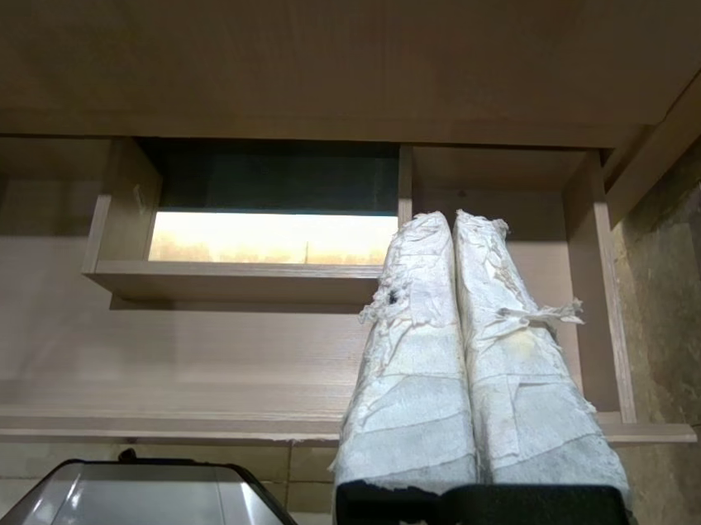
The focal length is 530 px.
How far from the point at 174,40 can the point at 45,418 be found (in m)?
0.395

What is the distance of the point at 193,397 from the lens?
0.747m

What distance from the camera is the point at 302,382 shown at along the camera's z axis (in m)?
0.744

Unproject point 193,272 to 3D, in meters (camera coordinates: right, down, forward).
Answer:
(-0.194, 0.012, 0.685)

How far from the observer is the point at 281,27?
0.502m

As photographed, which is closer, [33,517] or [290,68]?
[290,68]

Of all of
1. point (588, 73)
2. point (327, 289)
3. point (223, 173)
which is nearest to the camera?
point (588, 73)

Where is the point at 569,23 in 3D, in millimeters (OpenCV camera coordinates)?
(201, -220, 470)

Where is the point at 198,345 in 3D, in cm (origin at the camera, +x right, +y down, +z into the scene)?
(-21.1, 11.6, 77.1)

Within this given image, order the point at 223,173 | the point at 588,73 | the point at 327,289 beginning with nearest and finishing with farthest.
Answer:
the point at 588,73
the point at 327,289
the point at 223,173

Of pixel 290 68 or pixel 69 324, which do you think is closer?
pixel 290 68

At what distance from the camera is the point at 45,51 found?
55.5cm

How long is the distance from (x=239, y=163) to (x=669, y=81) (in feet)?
2.121

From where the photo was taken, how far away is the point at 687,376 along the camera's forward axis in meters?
0.654

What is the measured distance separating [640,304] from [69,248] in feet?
2.856

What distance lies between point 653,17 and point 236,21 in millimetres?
379

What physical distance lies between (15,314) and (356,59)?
0.618 m

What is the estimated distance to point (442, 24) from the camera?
48.2cm

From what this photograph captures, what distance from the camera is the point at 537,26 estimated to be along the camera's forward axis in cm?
47.5

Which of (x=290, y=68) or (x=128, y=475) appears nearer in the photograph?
(x=290, y=68)

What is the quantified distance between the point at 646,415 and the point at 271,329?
0.575m

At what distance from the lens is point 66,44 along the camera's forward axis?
543mm

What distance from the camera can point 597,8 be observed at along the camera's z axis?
0.452 meters
